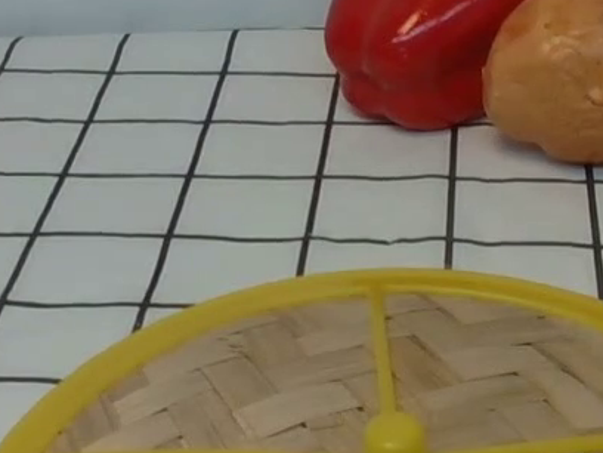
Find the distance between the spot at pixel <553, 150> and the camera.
about 18.5 in
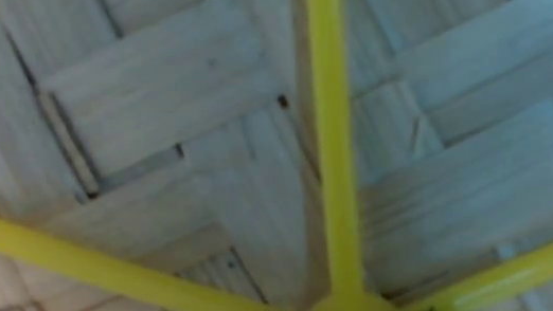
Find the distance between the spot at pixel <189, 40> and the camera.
about 5.3 in
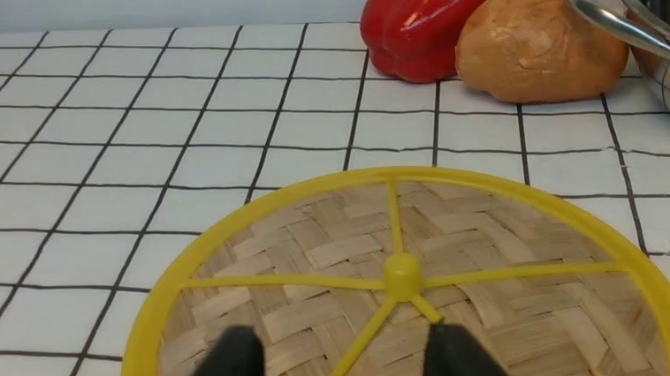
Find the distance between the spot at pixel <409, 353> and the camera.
about 11.0 in
